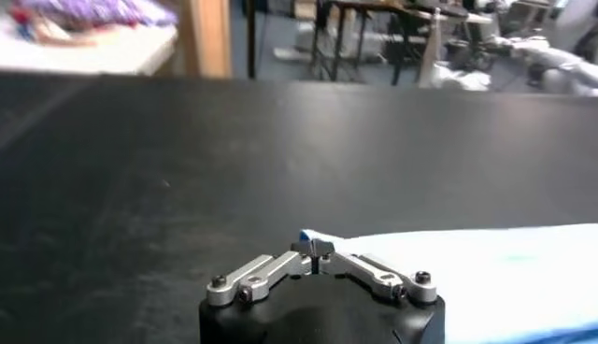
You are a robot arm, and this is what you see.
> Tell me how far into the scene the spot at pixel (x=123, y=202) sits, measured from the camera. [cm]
About 26.8 cm
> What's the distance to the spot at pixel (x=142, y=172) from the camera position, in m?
About 0.303 m
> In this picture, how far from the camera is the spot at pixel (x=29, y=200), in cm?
About 25.9 cm
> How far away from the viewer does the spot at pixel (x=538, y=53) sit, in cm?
About 140.5 cm
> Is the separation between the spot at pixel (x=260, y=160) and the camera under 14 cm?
No
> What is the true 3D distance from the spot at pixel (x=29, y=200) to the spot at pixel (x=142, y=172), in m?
About 0.090 m
